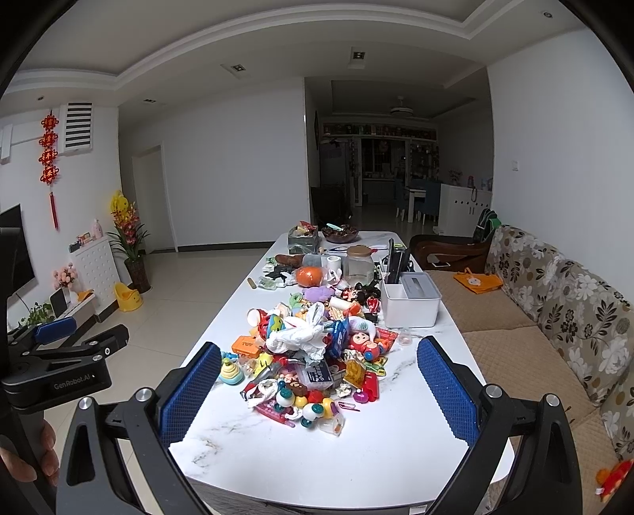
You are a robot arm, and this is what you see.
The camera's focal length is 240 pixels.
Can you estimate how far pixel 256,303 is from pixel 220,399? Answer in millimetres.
Around 433 mm.
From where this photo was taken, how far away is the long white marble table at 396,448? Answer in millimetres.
Approximately 355 mm.
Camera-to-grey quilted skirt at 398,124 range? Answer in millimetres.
I can't answer that: there isn't a grey quilted skirt in the photo.
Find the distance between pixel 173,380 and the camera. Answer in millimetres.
Roughly 84 mm from the viewpoint.
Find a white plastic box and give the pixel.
412,305
